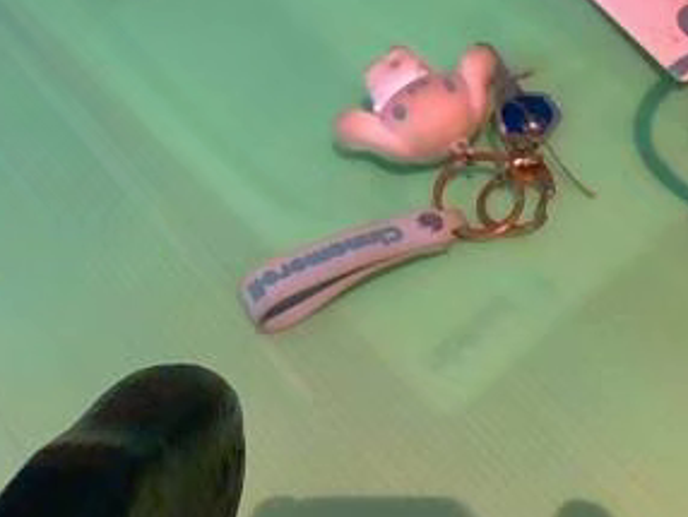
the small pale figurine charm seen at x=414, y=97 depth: 11.9 inches
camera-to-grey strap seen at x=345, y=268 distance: 11.2 inches
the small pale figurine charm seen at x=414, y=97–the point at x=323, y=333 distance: 3.1 inches
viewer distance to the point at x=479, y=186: 12.1 inches
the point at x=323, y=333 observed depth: 11.3 inches
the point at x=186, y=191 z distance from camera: 12.8 inches
